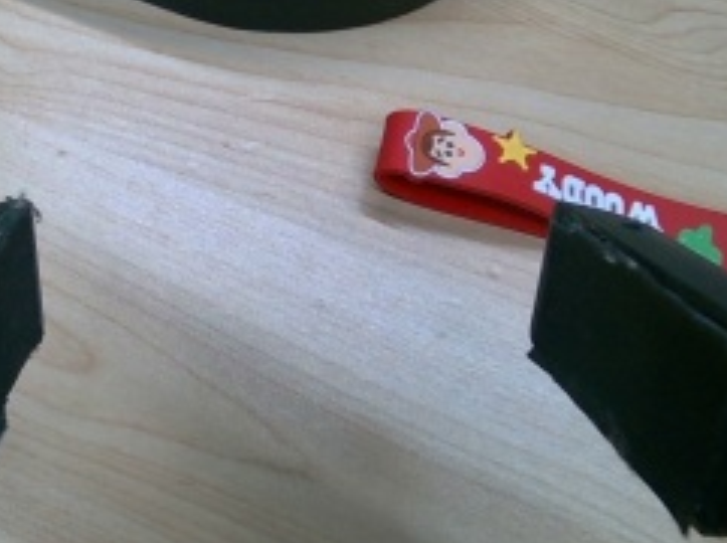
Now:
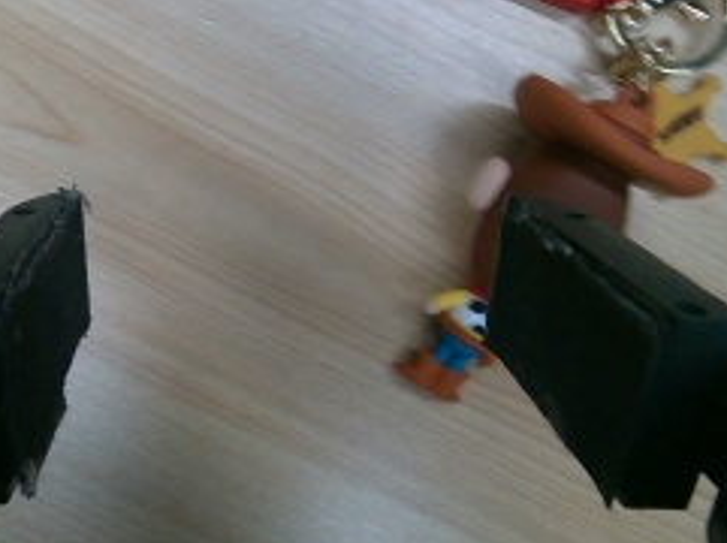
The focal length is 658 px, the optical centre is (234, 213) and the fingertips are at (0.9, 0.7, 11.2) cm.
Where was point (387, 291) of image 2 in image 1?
out of view
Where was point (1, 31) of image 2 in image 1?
[222, 355]
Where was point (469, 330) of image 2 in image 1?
out of view
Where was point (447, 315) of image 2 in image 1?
out of view
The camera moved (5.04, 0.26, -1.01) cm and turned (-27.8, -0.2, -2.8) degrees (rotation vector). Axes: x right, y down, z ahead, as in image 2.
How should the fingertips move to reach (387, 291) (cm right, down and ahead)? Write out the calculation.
Match in image 1: out of view, so can't triangulate
Depth ~ 15.0 cm
Right of the camera = (x - centre x) * depth / focal length = (387 - 234) * 15.0 / 658 = 3.5 cm
Down from the camera = (y - centre y) * depth / focal length = (291 - 213) * 15.0 / 658 = 1.8 cm
Offset = (right, down, depth) - fingertips = (3.5, 1.8, 15.0) - (0.9, 0.7, 11.2) = (2.6, 1.1, 3.8) cm
Between the fingers? no
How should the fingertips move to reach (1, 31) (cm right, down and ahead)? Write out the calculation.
Match in image 1: (222, 355)
Lens distortion: small
Without the rotation = (222, 355) rotated by (27.8, 0.2, 2.8) degrees = (225, 28)
Shift in x = 225 - 1 = 224 px
Pixels from centre = 225 - 234 = -9 px
Depth = (focal length * move right - pixels from centre * move ahead) / shift = (658 * 5.04 - (-9) * (-1.01)) / 224 = (3316.32 - 9.09) / 224 = 3307.23 / 224 = 14.8 cm
Right of the camera = (x - centre x) * depth / focal length = (1 - 234) * 14.8 / 658 = -5.2 cm
Down from the camera = (y - centre y) * depth / focal length = (31 - 213) * 14.8 / 658 = -4.1 cm
Offset = (right, down, depth) - fingertips = (-5.2, -4.1, 14.8) - (0.9, 0.7, 11.2) = (-6.1, -4.8, 3.6) cm
Between the fingers? no
